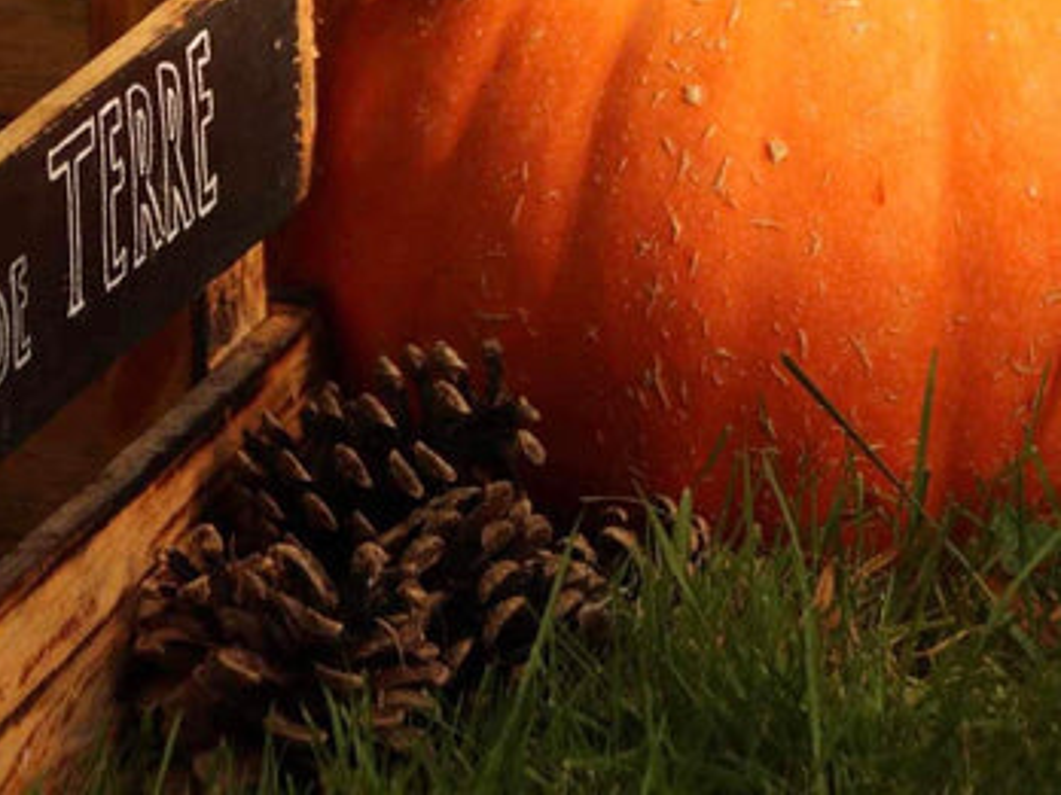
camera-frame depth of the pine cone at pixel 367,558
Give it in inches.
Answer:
36.8 inches
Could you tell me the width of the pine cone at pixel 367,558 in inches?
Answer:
2.8 inches
